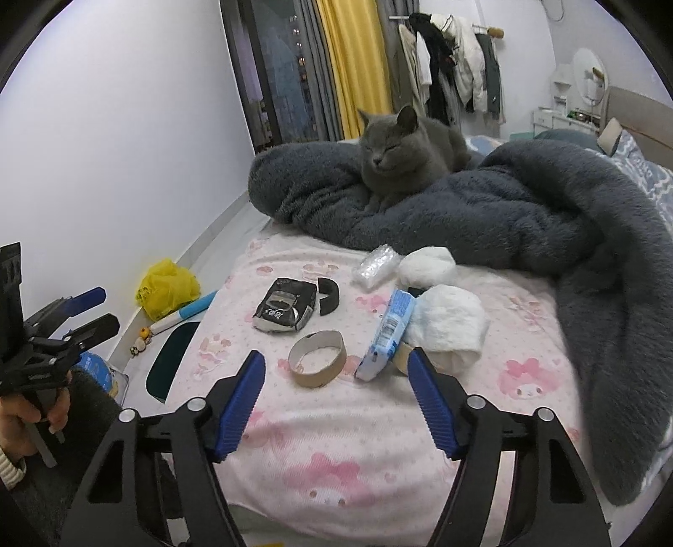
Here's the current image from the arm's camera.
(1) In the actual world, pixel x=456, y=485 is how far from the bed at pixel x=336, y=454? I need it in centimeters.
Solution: 15.0 centimeters
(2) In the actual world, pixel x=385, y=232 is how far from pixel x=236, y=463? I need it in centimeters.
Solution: 32.9 centimeters
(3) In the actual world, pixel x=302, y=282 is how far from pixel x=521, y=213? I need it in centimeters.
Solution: 30.4 centimeters
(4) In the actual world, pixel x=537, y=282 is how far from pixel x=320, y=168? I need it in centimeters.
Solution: 37.2 centimeters
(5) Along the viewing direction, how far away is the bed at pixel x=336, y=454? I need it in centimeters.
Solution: 16.6 centimeters
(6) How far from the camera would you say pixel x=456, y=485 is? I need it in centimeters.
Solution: 4.3 centimeters
